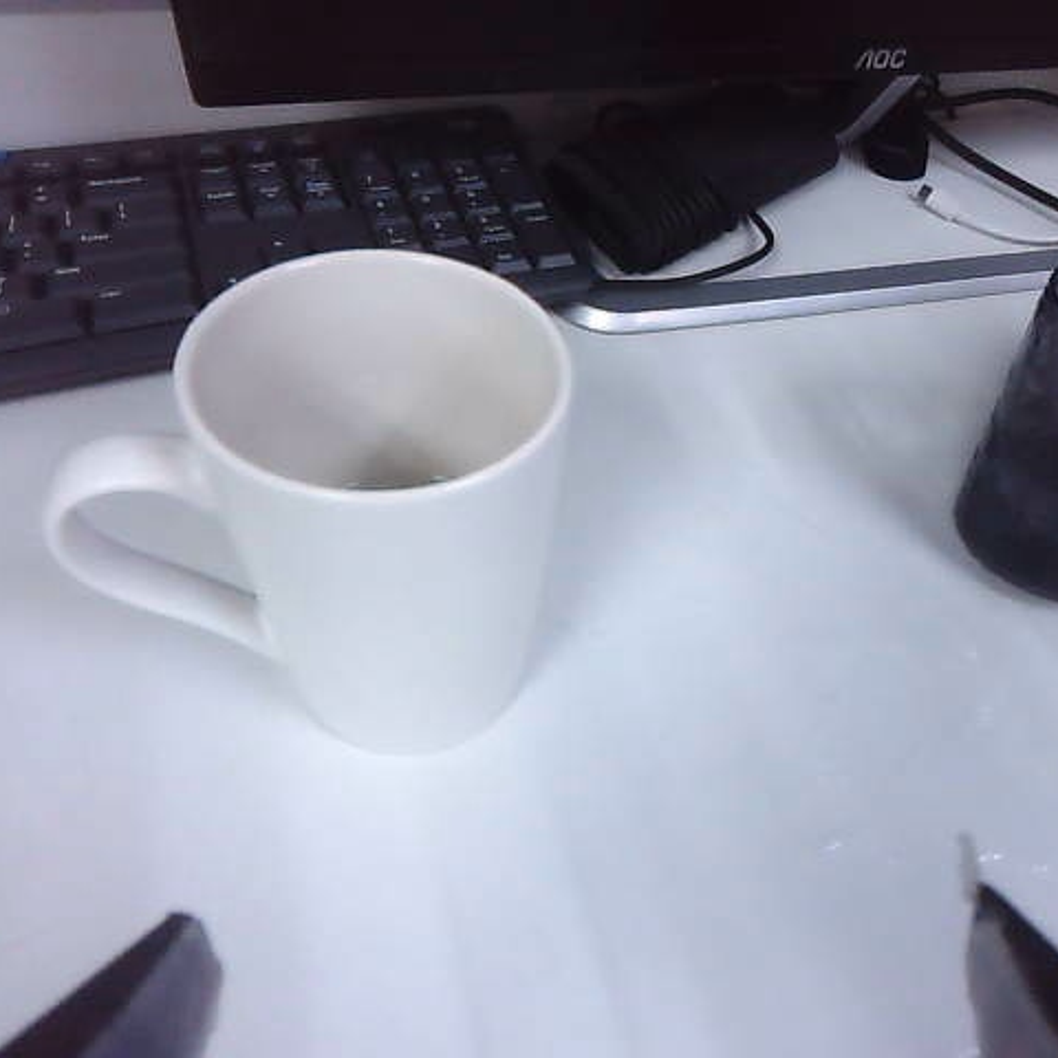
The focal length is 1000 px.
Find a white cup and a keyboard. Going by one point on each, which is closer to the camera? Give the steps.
White cup: pixel (384, 497), depth ≈ 20.0 cm
Keyboard: pixel (243, 221), depth ≈ 39.7 cm
Depths: 20.0 < 39.7
Answer: white cup
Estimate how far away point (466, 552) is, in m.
0.22
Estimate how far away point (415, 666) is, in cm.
25.5
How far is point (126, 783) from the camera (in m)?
0.28
